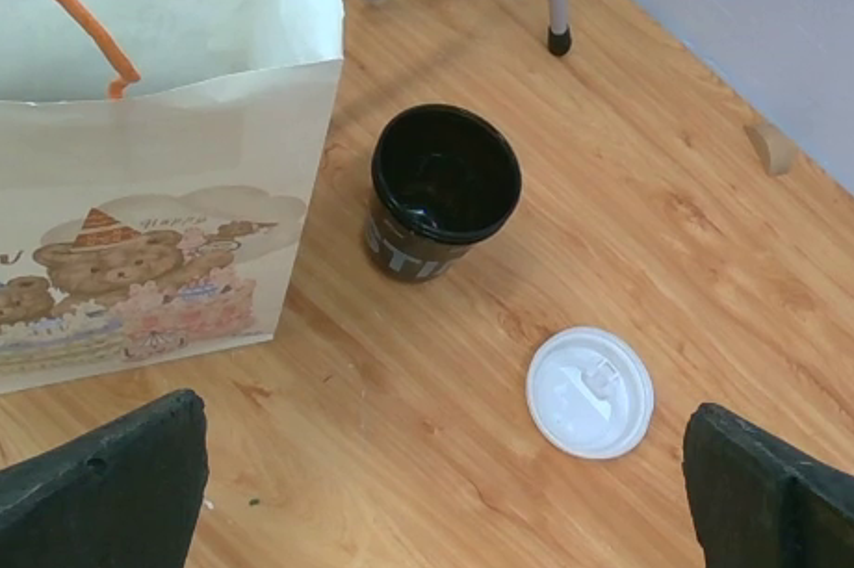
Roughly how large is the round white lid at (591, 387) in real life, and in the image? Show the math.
True span: about 9.1 cm
Endpoints: (591, 327), (591, 457)
Span in pixels = 457 - 327 = 130 px
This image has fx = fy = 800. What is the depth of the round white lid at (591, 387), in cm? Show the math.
Distance = focal length * true span / span in pixels = 800 * 9.1 / 130 = 56.0 cm
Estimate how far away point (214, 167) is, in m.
0.292
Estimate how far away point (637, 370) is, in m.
0.569
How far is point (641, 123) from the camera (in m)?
0.678
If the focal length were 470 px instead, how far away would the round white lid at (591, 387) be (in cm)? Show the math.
Distance = focal length * true span / span in pixels = 470 * 9.1 / 130 = 32.9 cm
